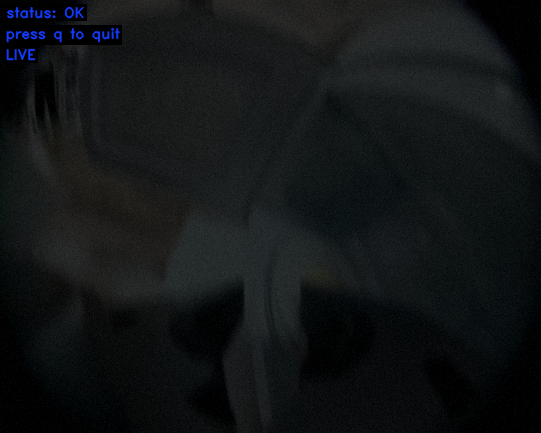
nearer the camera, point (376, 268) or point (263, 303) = point (263, 303)
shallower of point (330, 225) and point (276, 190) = point (276, 190)
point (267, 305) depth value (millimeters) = 113
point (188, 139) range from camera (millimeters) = 130
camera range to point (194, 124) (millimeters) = 118
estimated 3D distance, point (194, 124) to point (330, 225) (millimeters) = 285
